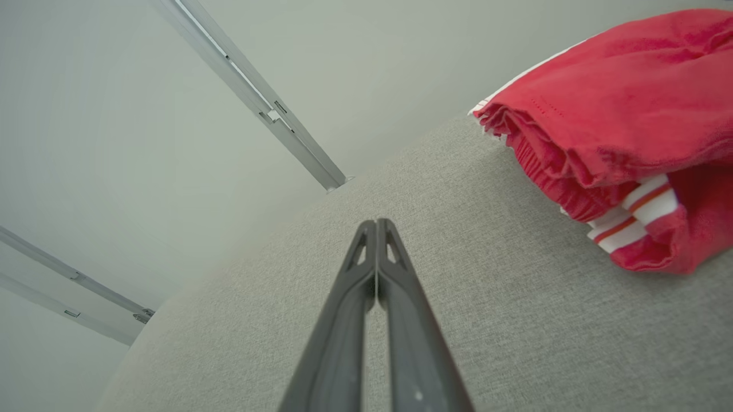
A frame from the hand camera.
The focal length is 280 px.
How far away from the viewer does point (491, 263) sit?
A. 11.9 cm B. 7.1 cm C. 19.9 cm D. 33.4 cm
C
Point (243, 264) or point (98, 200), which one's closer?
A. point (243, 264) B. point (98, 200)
A
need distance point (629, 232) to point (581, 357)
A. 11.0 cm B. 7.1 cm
B
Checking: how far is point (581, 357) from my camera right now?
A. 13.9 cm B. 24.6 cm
A
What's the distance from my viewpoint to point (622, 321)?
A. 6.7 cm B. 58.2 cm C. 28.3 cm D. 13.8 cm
D
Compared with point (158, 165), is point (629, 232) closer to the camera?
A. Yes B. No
A
